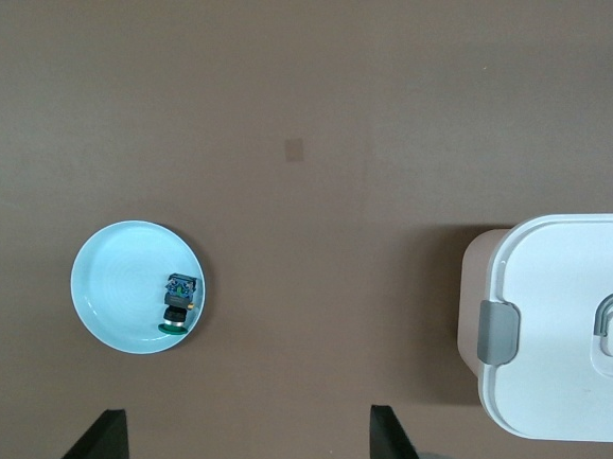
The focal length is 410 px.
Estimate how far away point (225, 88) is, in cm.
53.4
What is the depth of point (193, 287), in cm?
54.6
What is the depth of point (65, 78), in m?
0.539
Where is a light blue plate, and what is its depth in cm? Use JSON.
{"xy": [123, 265], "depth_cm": 56.9}
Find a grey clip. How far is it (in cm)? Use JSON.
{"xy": [498, 320], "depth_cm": 40.6}
